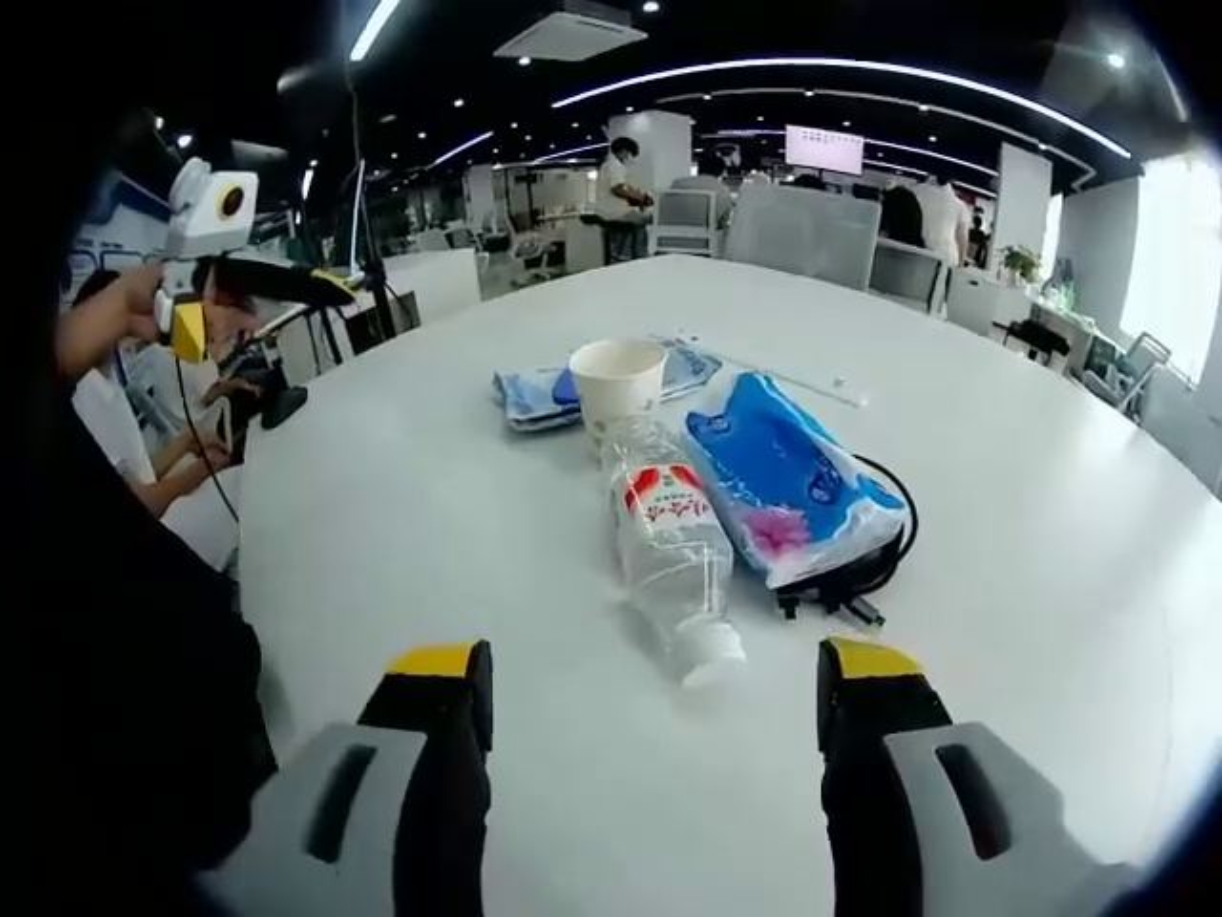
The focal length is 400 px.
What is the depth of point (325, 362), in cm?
138.5
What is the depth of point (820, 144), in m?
2.16
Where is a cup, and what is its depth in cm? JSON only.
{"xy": [621, 383], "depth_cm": 27.3}
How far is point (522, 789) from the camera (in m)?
0.14
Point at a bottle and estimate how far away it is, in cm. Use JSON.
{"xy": [665, 524], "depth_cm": 20.5}
